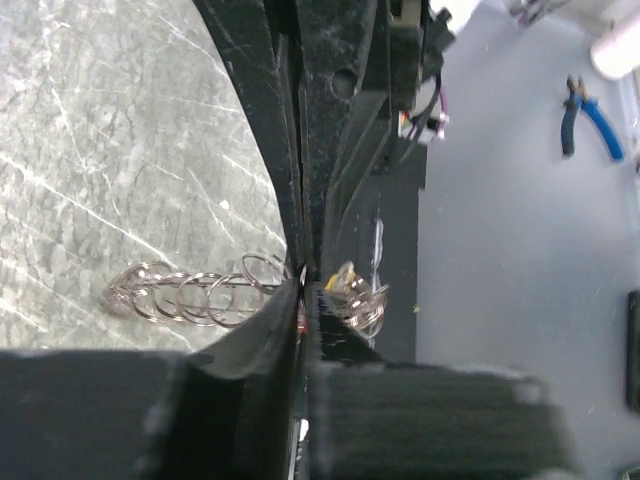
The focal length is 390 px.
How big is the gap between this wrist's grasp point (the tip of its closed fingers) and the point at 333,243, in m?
0.021

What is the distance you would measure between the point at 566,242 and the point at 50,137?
628mm

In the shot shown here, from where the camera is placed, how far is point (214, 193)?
1.351 feet

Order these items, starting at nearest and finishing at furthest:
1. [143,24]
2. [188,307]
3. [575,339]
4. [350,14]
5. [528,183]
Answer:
[350,14] → [188,307] → [143,24] → [575,339] → [528,183]

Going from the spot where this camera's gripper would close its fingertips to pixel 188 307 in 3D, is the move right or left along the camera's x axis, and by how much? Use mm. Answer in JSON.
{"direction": "left", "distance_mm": 118}

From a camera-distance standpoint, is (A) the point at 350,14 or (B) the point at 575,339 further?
(B) the point at 575,339

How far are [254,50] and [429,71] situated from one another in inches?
13.07

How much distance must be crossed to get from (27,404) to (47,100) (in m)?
0.464

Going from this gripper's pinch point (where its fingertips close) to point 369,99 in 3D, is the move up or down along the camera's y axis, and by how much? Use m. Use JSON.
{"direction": "up", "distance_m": 0.070}

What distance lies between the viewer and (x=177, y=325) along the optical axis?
1.196 ft

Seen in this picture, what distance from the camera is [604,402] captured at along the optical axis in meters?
0.471

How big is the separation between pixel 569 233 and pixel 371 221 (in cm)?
29.7

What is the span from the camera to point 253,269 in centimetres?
40.0

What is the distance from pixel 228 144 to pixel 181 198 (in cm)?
8.2

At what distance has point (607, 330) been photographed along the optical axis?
0.505 metres

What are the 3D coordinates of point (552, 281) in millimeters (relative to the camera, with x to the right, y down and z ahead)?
(302, 50, 502)

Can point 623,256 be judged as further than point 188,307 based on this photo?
Yes

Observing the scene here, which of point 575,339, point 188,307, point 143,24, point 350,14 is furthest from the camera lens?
point 575,339

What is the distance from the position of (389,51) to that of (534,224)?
0.475 meters

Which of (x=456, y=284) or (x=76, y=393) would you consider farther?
(x=456, y=284)

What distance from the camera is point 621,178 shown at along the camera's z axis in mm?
600

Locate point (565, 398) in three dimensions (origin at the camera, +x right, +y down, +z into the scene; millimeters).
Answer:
(292, 184, 457)

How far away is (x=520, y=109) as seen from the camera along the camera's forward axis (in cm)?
58.0

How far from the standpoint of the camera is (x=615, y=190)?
0.588 m

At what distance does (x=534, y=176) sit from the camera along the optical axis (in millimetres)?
547

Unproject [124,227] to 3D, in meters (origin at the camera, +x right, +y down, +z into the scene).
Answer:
(-0.188, -0.015, 0.376)

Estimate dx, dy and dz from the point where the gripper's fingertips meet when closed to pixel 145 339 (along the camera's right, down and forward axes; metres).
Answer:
(-0.151, 0.070, 0.204)
